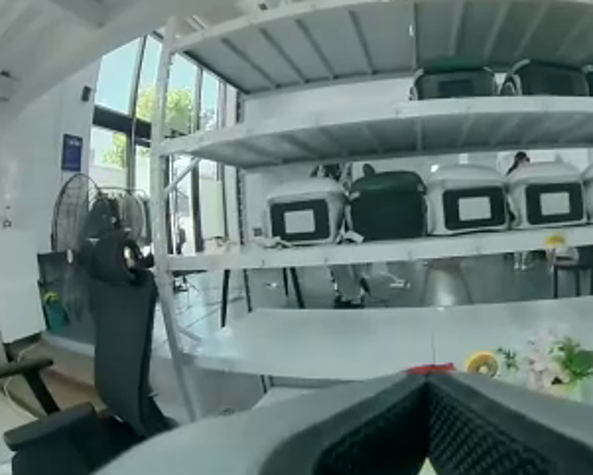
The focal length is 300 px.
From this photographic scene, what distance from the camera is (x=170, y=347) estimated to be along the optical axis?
1206 mm

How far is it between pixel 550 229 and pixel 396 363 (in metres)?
0.692

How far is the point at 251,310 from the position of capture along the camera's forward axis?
1719mm

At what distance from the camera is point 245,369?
3.562 ft

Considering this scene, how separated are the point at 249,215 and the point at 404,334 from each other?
3.381ft

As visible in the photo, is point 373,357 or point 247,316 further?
point 247,316

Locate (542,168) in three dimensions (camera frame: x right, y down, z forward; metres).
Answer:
(0.814, -0.247, 0.751)

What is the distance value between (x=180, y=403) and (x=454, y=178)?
86.73 inches

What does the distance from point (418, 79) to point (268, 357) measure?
1119 millimetres

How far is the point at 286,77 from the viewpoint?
4.822 feet

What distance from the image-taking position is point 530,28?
30.05 inches

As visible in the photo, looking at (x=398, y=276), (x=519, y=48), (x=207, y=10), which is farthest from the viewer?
(x=398, y=276)

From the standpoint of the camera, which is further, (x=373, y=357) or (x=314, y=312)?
(x=314, y=312)

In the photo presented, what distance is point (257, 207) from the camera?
66.02 inches

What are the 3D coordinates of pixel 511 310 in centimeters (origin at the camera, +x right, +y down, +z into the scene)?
(93.9, 35.4, 107.5)

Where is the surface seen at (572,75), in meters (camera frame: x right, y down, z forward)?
(0.880, -0.583, 0.625)

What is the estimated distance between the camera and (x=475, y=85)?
0.789 meters

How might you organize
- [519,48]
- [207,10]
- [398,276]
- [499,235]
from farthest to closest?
1. [398,276]
2. [207,10]
3. [519,48]
4. [499,235]

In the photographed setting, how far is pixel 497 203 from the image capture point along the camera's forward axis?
85.1 cm

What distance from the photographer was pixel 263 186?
1659 mm

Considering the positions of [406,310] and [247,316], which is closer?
[406,310]

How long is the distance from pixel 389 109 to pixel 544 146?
3.012ft

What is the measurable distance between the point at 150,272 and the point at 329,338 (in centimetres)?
68.5
